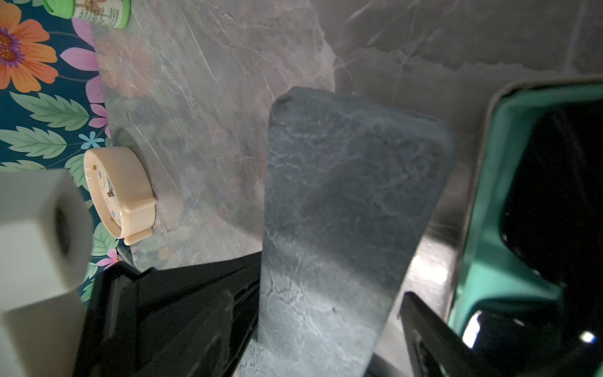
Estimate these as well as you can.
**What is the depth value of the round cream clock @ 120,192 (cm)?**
~26.6 cm

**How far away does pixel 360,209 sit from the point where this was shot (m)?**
~0.069 m

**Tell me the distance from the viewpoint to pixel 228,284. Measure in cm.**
~11.3 cm

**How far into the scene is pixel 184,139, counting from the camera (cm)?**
~22.0 cm

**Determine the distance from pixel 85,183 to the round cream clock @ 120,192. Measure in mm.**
~220 mm

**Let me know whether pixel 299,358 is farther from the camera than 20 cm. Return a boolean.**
False

